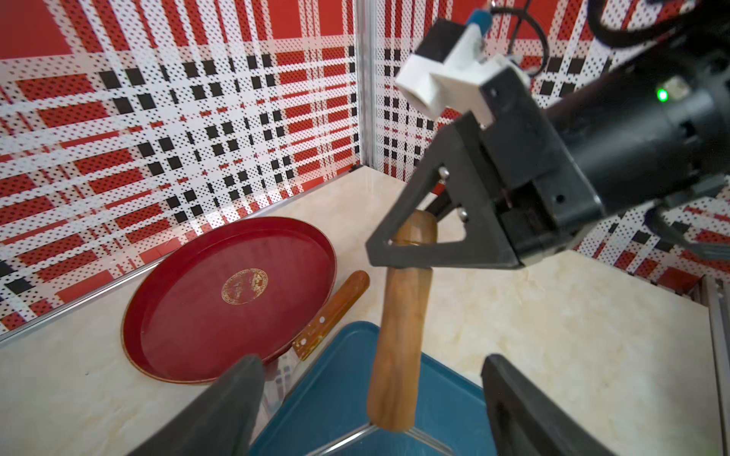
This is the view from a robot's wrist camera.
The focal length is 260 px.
Input: Relative to the camera, is the spot at pixel (x=453, y=27) nearer than the spot at pixel (x=242, y=143)?
[A] Yes
[B] No
Output: A
Input: Quick sanity check: the spot at pixel (x=461, y=341) more than 10 cm out from the camera?
[A] Yes
[B] No
Output: A
Input: Which has the larger depth value, the spot at pixel (x=523, y=410) or the spot at pixel (x=249, y=49)?
[A] the spot at pixel (x=249, y=49)
[B] the spot at pixel (x=523, y=410)
Output: A
Input: The spot at pixel (x=181, y=57) — depth?
[A] 42.3 cm
[B] 195.5 cm
[C] 19.7 cm
[D] 91.0 cm
Output: A
Input: how far is it the spot at pixel (x=242, y=143) to the spot at pixel (x=453, y=27)
[A] 147.3 cm
[B] 52.0 cm
[C] 248.1 cm
[D] 87.5 cm
Output: B
Input: Guess how far the spot at pixel (x=416, y=353) is from the lens.
[A] 28.0 cm
[B] 55.8 cm
[C] 111.5 cm
[D] 14.0 cm
Output: D
